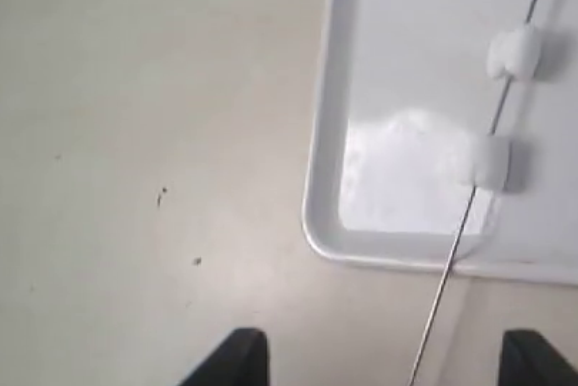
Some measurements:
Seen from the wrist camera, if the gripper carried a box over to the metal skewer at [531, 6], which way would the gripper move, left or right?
right
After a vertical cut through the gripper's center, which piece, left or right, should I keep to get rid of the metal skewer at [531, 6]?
left
